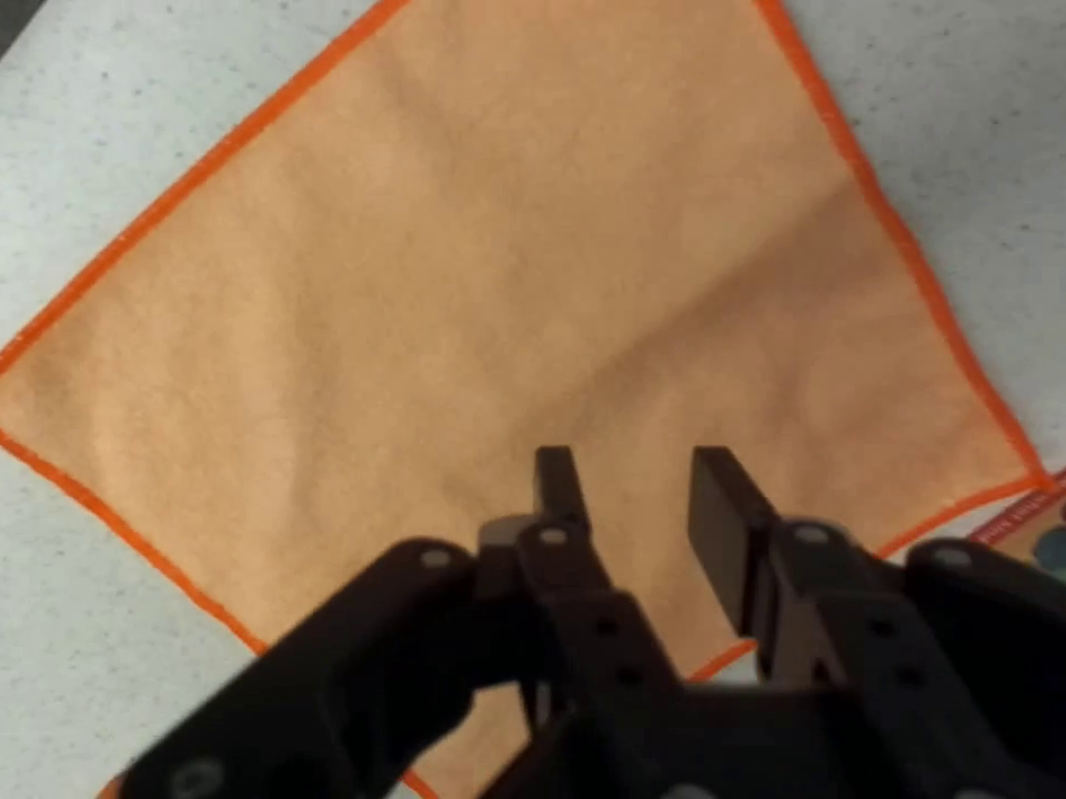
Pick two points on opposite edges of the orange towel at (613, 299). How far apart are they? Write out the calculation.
Physical size ≈ 27.9 cm
Endpoints: (154, 564), (862, 156)
Size in pixels = sqrt((862 - 154)^2 + (564 - 156)^2) = 817 px
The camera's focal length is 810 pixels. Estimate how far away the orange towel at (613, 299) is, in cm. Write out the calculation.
Depth = focal length * physical size / size in pixels = 810 * 27.9 / 817 = 27.7 cm
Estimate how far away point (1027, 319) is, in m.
0.284
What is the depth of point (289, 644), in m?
0.102
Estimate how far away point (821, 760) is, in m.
0.085
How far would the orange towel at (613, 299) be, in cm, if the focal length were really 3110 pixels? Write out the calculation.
Depth = focal length * physical size / size in pixels = 3110 * 27.9 / 817 = 106.2 cm
